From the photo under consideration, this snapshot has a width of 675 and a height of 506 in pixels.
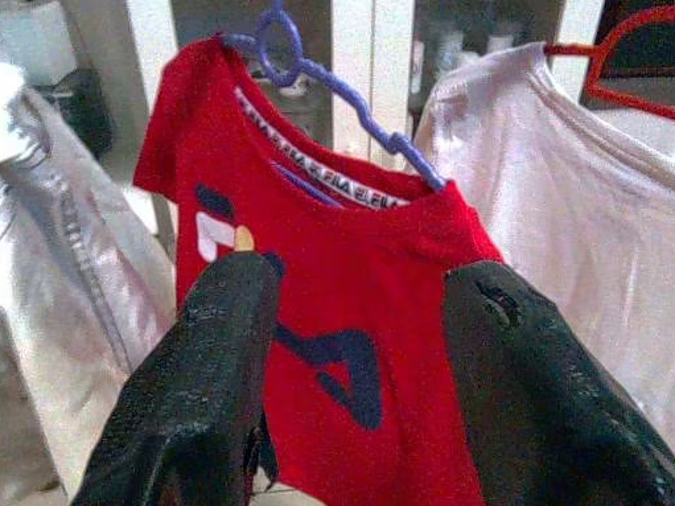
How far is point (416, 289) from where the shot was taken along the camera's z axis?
286 millimetres

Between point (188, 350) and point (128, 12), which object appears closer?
point (188, 350)

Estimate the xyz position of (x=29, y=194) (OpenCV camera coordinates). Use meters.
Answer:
(-0.170, -0.032, 0.289)

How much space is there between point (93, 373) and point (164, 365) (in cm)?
26.2

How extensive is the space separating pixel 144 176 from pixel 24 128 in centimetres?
18.1

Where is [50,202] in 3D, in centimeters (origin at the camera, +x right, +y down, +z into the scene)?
(-16.8, -2.9, 30.8)

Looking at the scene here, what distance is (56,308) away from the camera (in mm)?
290

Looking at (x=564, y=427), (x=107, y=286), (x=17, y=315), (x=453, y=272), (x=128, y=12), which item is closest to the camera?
(x=564, y=427)

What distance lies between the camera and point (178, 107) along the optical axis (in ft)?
1.325

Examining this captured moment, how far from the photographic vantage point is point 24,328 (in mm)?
263

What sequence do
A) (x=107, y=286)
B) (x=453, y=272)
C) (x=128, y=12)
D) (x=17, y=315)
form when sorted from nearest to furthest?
(x=453, y=272) < (x=17, y=315) < (x=107, y=286) < (x=128, y=12)

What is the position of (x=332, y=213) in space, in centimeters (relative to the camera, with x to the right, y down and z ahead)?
(-0.3, -2.2, 30.4)

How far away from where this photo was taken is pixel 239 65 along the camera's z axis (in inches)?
13.52

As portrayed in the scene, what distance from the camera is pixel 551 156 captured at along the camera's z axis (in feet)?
1.306

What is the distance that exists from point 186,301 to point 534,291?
0.053 m

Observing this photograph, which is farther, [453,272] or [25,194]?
[25,194]

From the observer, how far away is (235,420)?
0.204 feet

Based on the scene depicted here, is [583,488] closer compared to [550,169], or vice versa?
[583,488]

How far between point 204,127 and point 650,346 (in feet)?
1.120

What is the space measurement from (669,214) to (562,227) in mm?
72

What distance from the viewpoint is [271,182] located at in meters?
0.338

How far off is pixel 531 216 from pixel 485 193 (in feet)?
0.129

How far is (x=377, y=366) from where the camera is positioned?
1.133 feet
